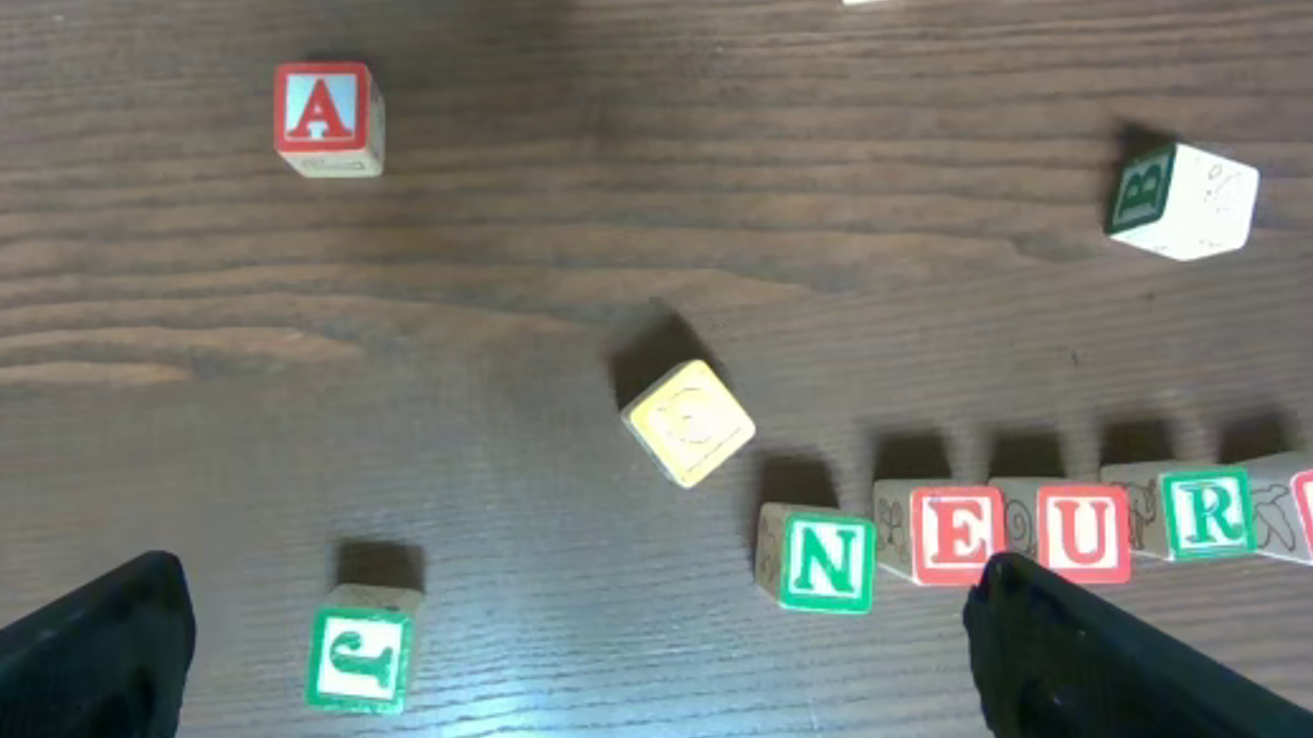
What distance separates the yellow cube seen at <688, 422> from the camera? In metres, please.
Roughly 0.260 m.
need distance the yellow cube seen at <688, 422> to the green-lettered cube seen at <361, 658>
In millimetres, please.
Roughly 123 mm.
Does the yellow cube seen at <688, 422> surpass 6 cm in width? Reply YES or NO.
NO
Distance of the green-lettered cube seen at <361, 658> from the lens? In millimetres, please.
Around 248 mm.
